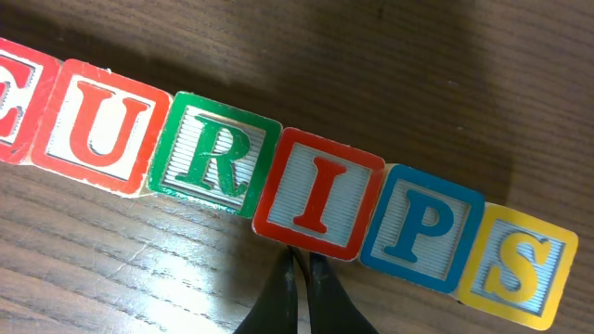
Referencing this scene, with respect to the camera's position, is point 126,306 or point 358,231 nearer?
point 358,231

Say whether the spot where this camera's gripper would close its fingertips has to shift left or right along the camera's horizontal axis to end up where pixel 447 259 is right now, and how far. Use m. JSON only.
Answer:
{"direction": "right", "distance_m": 0.043}

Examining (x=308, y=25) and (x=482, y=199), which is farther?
(x=308, y=25)

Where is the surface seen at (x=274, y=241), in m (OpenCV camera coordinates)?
(-0.007, 0.028, 0.111)

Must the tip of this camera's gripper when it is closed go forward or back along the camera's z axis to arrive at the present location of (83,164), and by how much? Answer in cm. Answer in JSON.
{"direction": "back", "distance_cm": 1.7}

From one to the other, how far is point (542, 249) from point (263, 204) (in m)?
0.08

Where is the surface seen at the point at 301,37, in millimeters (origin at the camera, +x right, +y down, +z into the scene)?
(3, -47, 111)

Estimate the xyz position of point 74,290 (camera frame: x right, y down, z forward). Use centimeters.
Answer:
(-7.8, 4.5, 10.7)

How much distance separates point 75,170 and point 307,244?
0.210 ft

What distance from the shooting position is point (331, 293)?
6.5 cm

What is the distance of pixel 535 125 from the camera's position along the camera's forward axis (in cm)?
11.7

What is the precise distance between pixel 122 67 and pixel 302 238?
0.09 metres

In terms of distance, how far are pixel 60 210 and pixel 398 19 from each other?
0.14 m

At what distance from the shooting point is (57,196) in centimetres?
10.6

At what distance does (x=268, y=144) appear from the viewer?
8.1cm

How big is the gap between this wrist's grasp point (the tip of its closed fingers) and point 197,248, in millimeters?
38

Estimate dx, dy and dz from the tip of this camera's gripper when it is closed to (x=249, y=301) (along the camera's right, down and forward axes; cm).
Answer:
(-1.6, 1.5, 1.6)

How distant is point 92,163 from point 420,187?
0.09m

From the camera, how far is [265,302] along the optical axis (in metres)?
0.06

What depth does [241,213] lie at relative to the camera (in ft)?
0.26

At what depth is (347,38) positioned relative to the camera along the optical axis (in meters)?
0.11

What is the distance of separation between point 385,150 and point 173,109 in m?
0.07

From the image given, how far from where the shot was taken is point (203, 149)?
0.261ft

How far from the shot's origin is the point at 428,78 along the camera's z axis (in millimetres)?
114
